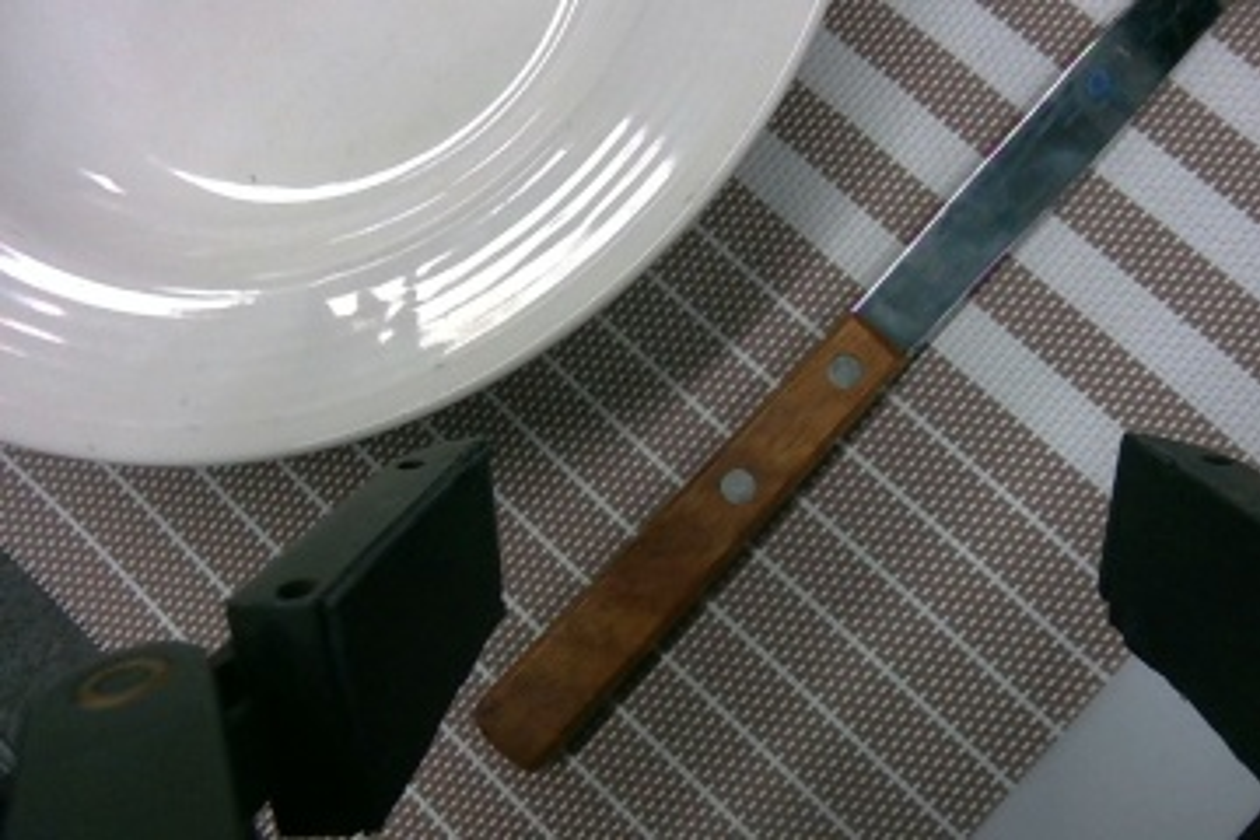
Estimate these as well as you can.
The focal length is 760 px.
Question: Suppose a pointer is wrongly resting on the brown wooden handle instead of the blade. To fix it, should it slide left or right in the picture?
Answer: Right.

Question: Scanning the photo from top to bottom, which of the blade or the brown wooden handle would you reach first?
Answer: The blade.

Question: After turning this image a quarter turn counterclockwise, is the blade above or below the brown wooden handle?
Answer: Above.

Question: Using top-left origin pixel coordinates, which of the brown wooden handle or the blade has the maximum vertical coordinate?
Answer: The brown wooden handle.

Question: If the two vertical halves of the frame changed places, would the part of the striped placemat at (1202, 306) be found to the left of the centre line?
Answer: Yes.

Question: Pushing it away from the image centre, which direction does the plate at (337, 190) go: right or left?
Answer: Left.

